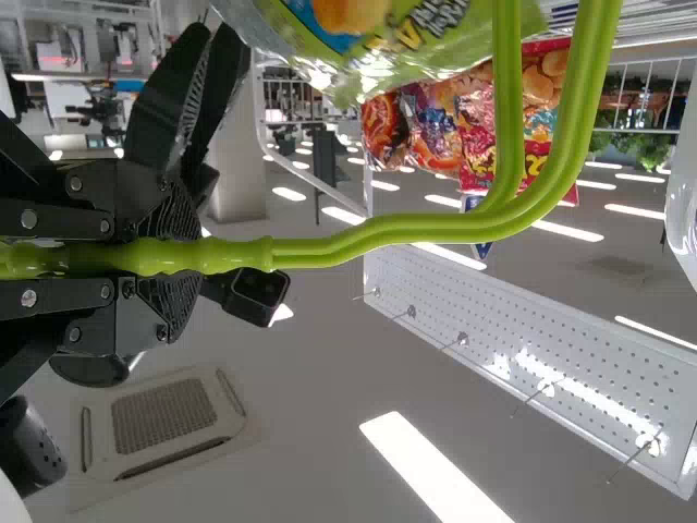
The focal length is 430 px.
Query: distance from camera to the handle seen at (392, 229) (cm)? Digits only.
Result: 15.8
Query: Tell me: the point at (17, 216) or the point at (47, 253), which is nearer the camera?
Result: point at (17, 216)
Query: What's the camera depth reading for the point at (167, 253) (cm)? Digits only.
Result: 14.8
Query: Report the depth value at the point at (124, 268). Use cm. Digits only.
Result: 13.9
